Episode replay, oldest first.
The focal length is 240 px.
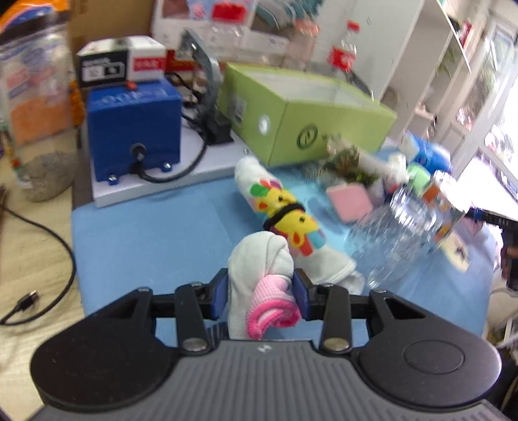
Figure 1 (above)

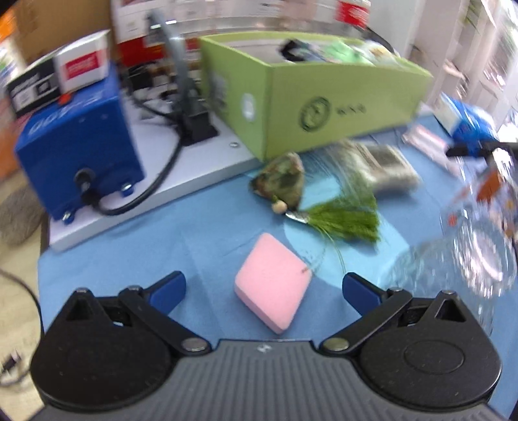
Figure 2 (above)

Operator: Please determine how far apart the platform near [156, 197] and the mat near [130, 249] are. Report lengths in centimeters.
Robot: Estimated: 4.7cm.
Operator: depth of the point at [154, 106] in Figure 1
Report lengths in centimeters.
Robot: About 19.1cm from the camera.
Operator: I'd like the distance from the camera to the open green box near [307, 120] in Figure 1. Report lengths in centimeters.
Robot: The open green box near [307, 120] in Figure 1 sits about 27.1cm away.
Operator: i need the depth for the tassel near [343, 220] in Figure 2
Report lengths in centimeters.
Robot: About 18.8cm.
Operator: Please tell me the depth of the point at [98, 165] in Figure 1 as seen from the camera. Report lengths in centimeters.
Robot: Approximately 19.1cm.
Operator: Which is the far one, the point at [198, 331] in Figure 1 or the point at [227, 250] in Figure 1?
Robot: It's the point at [227, 250] in Figure 1.
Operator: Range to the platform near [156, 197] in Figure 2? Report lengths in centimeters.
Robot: It's 18.1cm away.
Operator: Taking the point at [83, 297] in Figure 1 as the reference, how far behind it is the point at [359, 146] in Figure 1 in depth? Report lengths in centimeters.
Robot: I'd say 24.4cm.
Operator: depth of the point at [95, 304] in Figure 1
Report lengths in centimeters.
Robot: Around 14.1cm.
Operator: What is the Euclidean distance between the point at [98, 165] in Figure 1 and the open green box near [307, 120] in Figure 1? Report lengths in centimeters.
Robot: Somewhere around 23.8cm.
